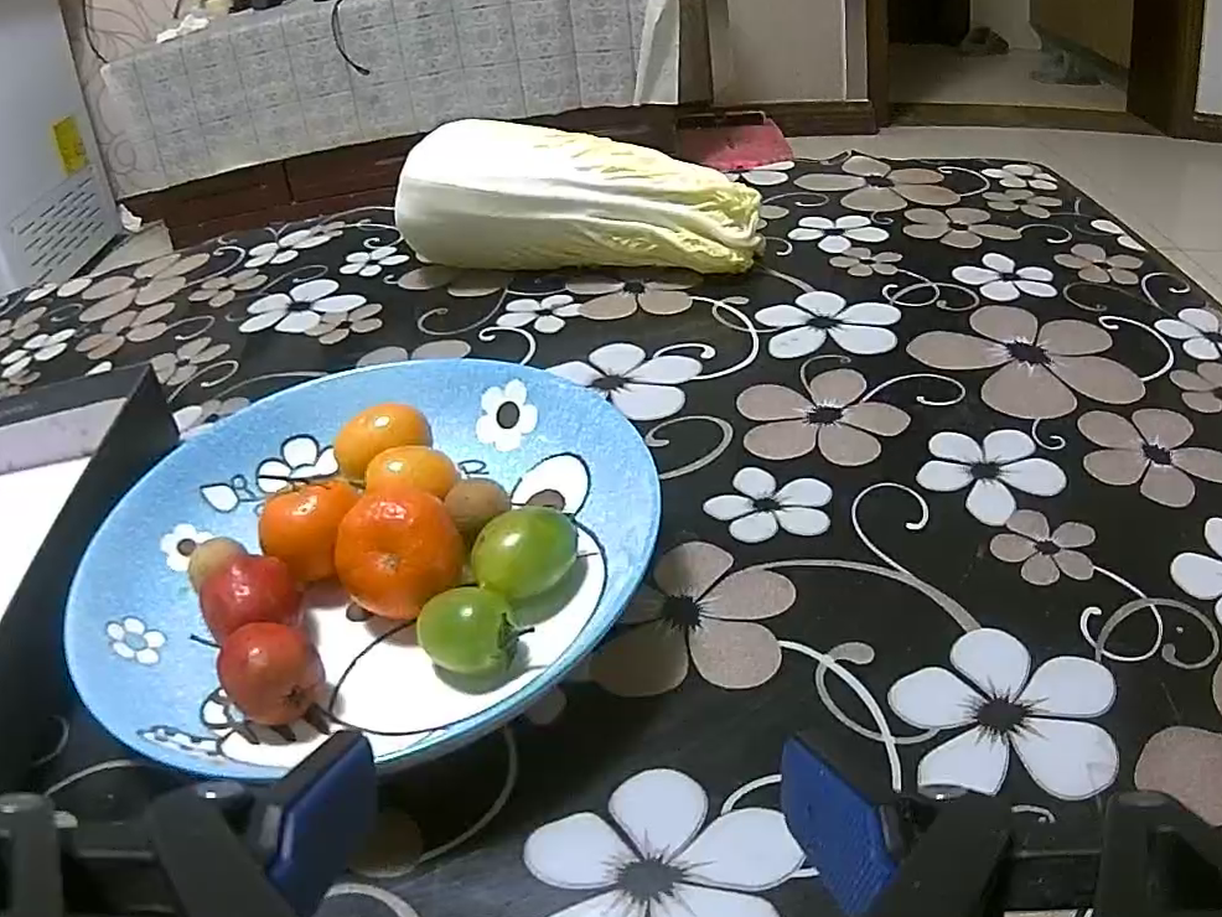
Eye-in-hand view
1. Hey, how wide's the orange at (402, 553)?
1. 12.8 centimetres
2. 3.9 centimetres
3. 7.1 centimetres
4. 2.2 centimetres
2.
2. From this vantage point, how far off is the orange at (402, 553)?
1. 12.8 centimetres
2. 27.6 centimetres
2.
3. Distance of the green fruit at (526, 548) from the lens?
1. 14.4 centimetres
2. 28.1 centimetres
2.
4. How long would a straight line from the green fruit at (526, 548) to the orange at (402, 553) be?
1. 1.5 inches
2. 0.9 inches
1.
